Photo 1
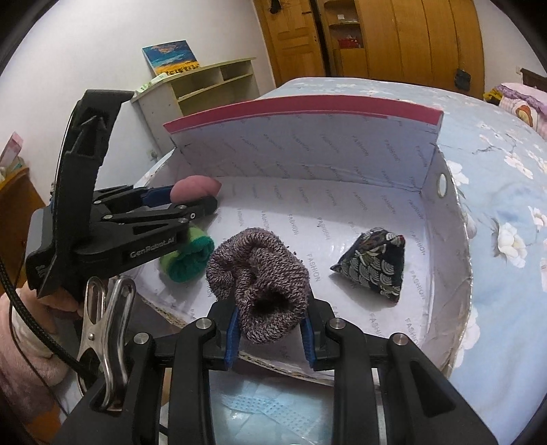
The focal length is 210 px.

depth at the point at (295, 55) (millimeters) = 2235
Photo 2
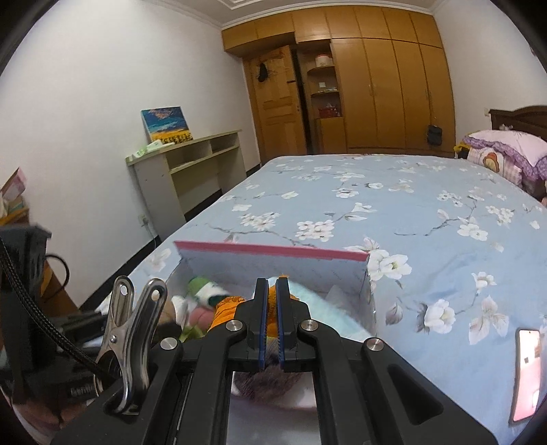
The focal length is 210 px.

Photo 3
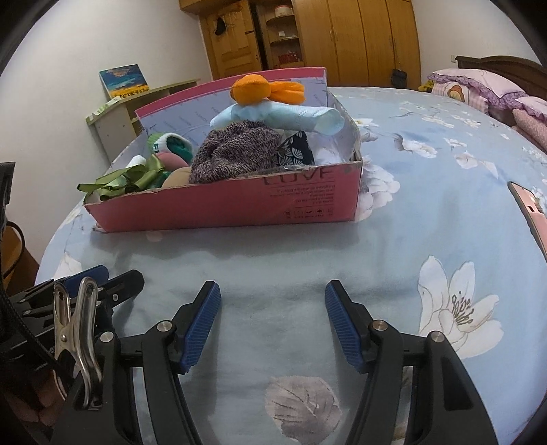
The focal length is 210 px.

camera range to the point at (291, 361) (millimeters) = 94
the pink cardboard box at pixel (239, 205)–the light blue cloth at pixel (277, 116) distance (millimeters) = 78
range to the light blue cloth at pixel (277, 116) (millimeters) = 151
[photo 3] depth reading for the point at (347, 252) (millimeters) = 132
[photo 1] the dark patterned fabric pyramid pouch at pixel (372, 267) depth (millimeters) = 115
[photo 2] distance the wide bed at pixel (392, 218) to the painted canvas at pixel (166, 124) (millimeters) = 1824
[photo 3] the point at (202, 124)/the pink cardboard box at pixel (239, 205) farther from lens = point at (202, 124)
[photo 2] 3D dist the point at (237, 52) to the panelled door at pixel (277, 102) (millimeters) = 1100
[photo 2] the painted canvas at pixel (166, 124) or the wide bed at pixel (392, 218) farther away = painted canvas
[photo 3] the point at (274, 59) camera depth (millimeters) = 2328
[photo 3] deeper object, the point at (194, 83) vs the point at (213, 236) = point at (194, 83)
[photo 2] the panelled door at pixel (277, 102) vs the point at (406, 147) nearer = point at (406, 147)
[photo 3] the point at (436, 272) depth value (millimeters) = 100
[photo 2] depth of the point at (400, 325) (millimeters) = 209
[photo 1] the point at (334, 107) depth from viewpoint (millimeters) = 133
